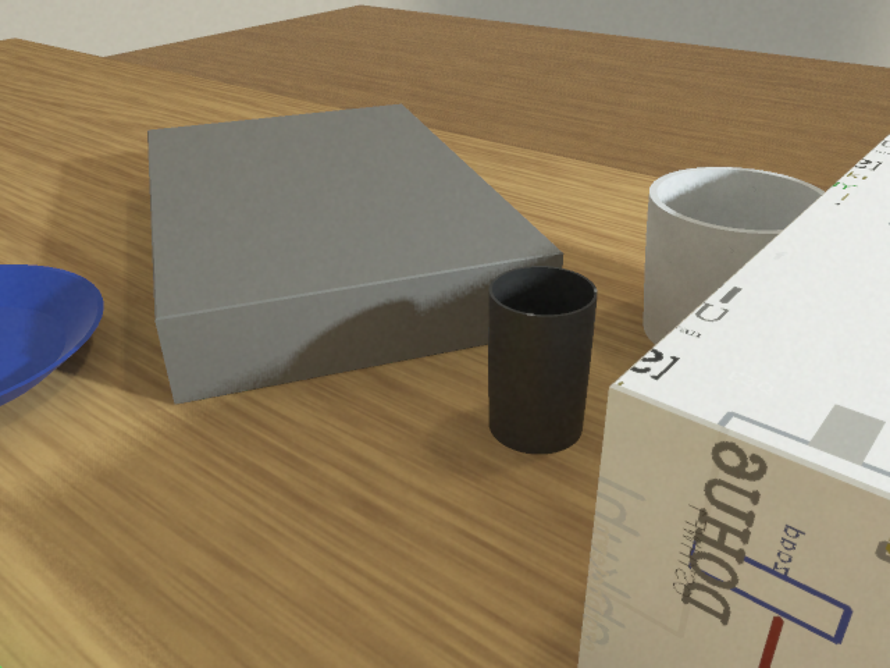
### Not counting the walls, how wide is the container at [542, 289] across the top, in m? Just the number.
0.036

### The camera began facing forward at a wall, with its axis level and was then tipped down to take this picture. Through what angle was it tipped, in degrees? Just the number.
31

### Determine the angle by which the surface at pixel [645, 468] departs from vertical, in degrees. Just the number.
0

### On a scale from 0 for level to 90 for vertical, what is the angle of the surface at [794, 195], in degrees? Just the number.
88

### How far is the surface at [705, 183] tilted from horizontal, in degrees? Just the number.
88

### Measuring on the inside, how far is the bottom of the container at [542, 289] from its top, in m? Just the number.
0.057

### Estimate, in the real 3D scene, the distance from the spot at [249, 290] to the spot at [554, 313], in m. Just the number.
0.122

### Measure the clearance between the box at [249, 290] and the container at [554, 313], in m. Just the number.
0.041

